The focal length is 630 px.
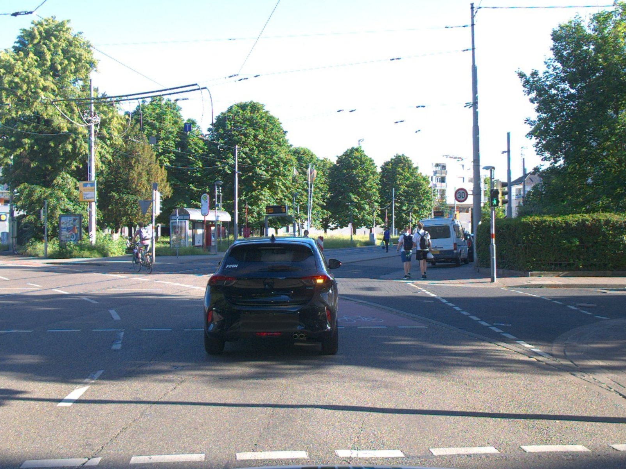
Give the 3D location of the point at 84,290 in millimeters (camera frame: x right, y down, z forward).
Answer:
(-5989, 1405, 16629)

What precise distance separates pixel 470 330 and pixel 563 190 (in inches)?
750

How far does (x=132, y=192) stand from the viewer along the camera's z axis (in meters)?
46.9

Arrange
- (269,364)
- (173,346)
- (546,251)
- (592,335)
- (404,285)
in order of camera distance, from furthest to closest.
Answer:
(546,251)
(404,285)
(592,335)
(173,346)
(269,364)

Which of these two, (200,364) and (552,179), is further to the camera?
(552,179)

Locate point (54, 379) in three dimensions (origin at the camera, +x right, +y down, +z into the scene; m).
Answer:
(-2.68, 1.44, 6.59)

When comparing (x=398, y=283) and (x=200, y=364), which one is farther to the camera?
(x=398, y=283)

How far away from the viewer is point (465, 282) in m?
20.2

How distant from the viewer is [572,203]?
25.5 metres

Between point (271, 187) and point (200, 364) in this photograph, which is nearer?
point (200, 364)

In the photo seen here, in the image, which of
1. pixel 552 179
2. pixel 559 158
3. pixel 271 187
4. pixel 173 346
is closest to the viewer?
pixel 173 346

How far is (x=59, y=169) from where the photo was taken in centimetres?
4363

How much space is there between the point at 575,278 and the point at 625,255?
2680mm

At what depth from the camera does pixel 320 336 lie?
24.5 ft

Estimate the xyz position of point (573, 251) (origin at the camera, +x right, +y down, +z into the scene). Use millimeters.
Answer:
(8955, 569, 21645)

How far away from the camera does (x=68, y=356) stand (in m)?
7.79

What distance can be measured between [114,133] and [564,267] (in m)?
32.6

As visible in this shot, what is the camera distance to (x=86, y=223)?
45.1 meters

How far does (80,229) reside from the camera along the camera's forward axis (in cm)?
3979

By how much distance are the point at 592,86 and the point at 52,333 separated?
2270 centimetres

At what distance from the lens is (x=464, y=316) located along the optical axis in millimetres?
11714

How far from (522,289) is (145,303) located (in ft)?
33.0

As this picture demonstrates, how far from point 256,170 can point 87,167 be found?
1511cm
